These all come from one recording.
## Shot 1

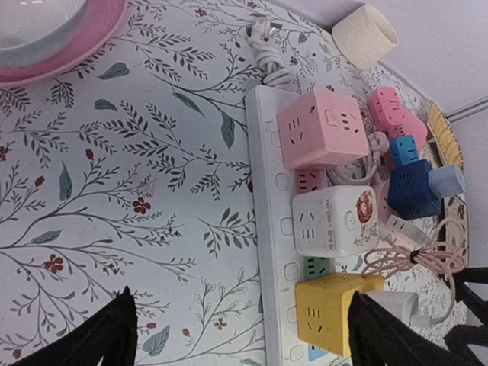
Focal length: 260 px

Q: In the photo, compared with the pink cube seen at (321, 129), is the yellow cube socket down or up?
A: down
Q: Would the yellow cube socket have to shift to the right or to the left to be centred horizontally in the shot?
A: left
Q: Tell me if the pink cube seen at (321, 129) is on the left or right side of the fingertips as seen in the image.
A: right
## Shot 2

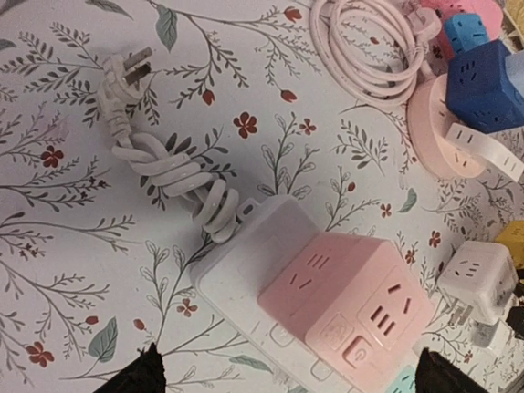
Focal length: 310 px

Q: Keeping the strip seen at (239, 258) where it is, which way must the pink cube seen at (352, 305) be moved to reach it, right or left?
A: left
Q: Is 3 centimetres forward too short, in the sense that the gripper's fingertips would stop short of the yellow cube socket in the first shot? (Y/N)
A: Y
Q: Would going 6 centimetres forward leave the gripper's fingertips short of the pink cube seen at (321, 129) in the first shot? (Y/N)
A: Y
